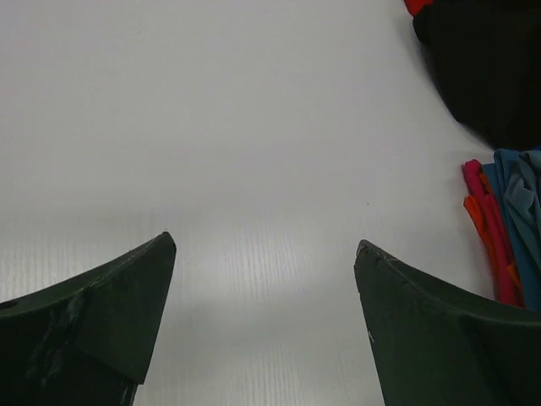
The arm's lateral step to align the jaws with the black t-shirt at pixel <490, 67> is 28 cm right.
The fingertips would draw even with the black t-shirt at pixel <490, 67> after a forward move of 31 cm.
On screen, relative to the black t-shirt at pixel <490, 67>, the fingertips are lower.
